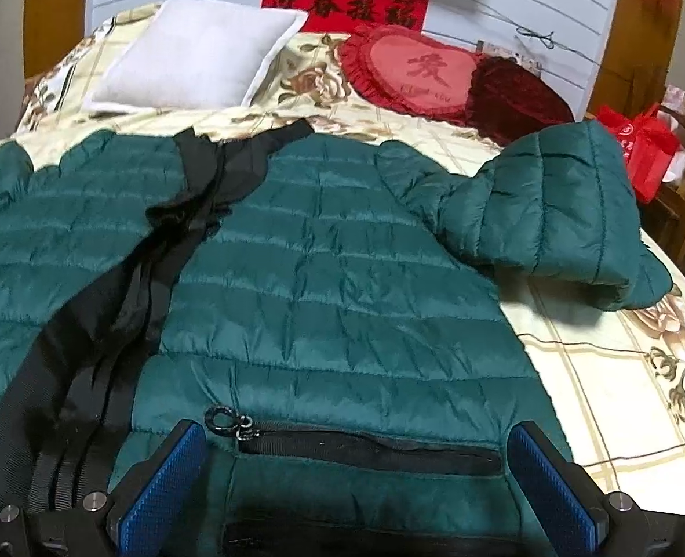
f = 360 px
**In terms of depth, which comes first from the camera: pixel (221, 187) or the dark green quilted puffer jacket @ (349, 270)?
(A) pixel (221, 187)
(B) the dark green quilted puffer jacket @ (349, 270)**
(B) the dark green quilted puffer jacket @ (349, 270)

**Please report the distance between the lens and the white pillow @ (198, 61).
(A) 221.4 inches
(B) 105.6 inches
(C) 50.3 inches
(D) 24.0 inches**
(D) 24.0 inches

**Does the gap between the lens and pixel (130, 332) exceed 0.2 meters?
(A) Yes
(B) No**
(B) No

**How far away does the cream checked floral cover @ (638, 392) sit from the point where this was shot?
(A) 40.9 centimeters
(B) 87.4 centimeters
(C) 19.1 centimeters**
(C) 19.1 centimeters

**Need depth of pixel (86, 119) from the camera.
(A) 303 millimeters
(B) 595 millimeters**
(B) 595 millimeters

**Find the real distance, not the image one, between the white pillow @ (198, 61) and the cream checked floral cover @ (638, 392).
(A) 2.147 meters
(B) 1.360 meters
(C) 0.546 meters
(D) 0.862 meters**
(D) 0.862 meters

